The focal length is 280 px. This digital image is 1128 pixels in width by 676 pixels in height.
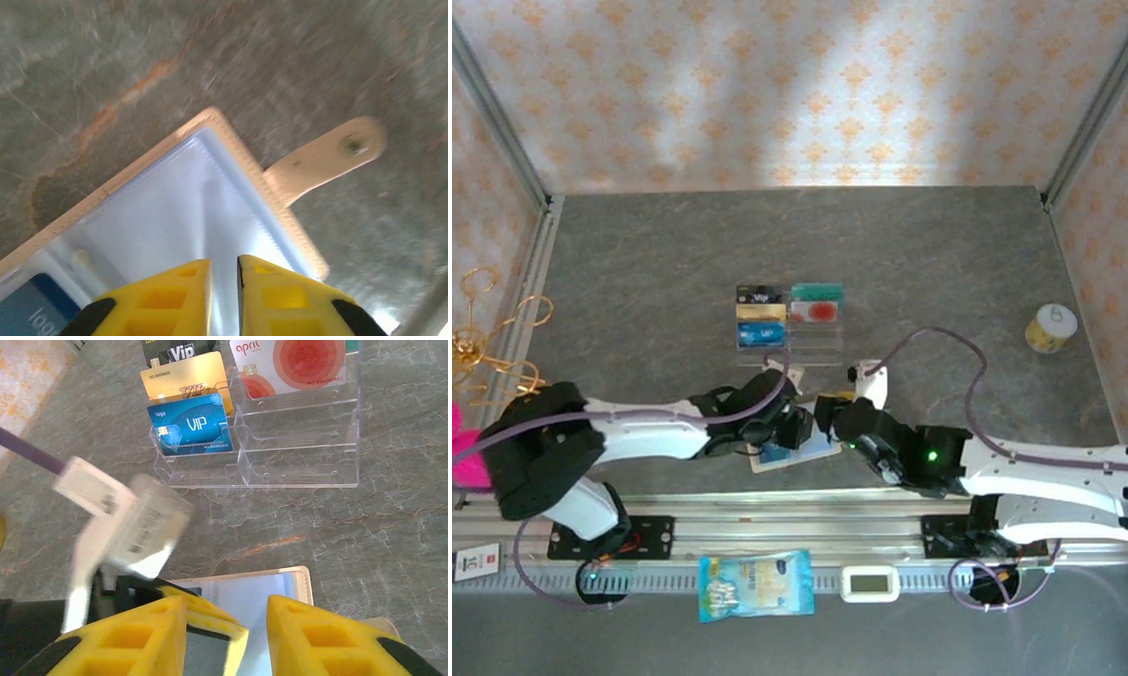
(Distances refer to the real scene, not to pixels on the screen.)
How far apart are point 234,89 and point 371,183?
0.11 meters

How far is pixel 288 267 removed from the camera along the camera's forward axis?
0.426 ft

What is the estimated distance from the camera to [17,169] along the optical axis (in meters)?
0.09

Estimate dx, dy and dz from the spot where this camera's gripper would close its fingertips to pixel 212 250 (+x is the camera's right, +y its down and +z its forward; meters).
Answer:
(-0.005, -0.001, 0.021)

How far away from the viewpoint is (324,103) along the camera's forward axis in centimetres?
16.2

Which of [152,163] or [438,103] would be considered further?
[438,103]

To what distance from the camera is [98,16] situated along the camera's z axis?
110mm

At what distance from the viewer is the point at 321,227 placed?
5.93 inches

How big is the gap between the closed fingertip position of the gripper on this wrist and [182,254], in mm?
22

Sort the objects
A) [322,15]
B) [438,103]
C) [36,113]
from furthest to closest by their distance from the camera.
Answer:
[438,103], [322,15], [36,113]

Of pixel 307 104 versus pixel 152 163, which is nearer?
pixel 152 163

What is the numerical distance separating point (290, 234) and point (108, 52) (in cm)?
11.4

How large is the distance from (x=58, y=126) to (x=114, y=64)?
0.03 metres

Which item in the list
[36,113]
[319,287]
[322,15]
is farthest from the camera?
[322,15]

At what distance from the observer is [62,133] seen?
10.0 cm

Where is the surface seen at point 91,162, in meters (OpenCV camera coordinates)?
(-0.049, -0.002, 0.104)

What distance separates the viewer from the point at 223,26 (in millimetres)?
136

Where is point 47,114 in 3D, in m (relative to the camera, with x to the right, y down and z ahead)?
(-0.063, -0.020, 0.099)

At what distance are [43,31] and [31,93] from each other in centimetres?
2.4

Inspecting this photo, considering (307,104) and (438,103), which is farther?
(438,103)

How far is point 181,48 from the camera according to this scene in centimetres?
12.5

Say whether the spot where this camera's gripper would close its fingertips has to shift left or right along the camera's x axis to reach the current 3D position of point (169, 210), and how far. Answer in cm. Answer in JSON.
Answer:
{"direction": "left", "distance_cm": 2.1}

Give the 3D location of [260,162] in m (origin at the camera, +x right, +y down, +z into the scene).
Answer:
(0.020, -0.003, 0.138)

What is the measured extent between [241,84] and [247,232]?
71 millimetres

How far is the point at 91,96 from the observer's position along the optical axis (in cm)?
10.6

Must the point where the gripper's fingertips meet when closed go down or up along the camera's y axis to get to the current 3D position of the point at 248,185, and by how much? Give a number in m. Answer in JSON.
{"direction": "up", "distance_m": 0.027}

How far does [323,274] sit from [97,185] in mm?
122
